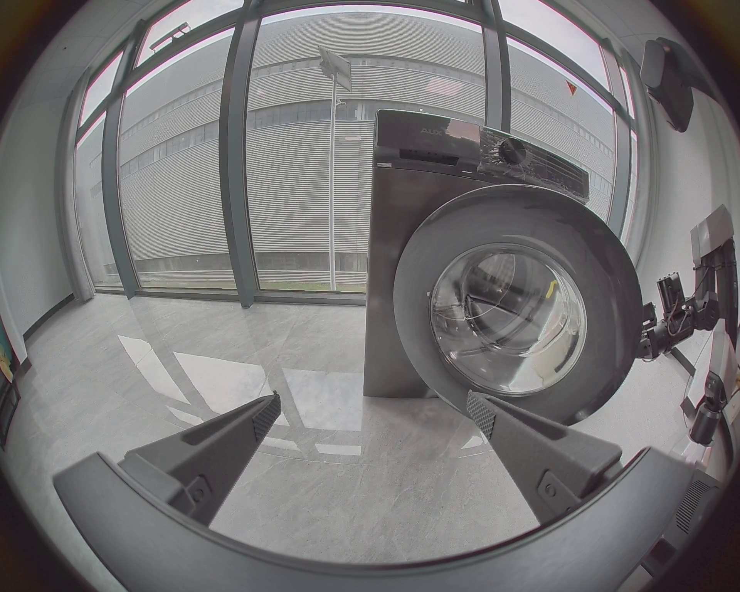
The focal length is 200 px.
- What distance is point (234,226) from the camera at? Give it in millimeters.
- 976 millimeters
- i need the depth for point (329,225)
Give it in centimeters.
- 112.6 centimeters
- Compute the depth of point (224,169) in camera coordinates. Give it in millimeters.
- 823 millimeters
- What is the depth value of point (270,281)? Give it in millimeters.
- 1294 millimeters
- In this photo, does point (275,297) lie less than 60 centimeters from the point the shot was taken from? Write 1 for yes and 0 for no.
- 0
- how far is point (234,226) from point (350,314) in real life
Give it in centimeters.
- 85.9 centimeters
